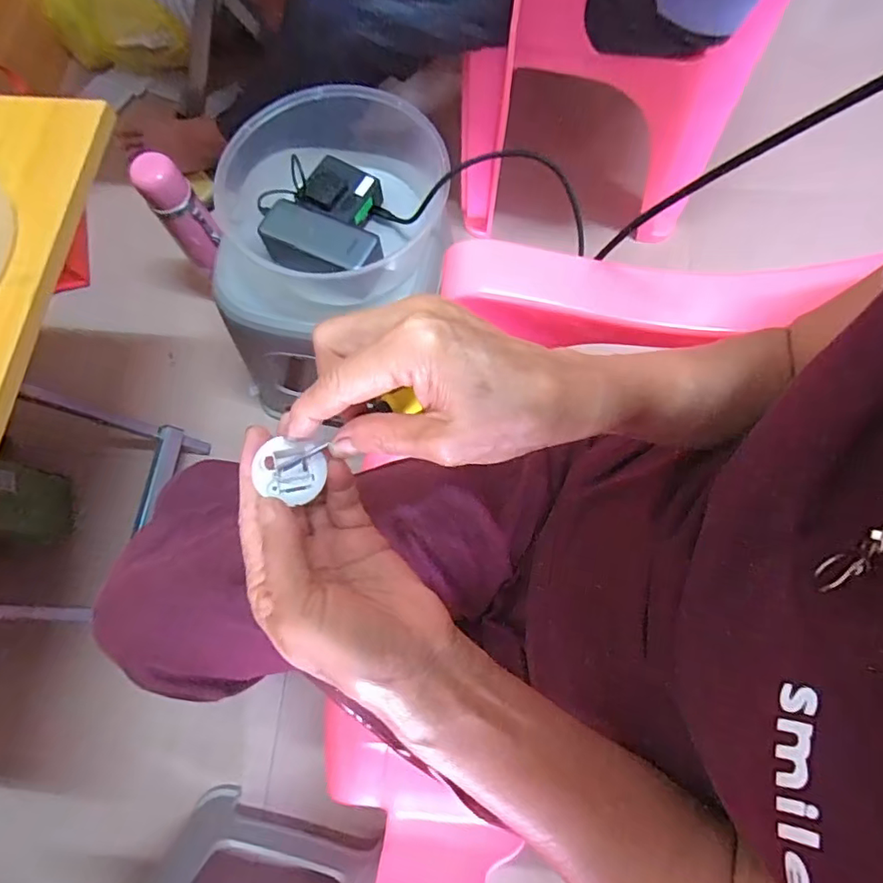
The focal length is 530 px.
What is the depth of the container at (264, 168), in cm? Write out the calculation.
Endpoints: (307, 89), (307, 342)
Physical span ≈ 28.3 cm
Span in the image = 342 - 89 = 253 px
Distance = focal length * physical span / span in the image = 530 * 28.3 / 253 = 59.3 cm
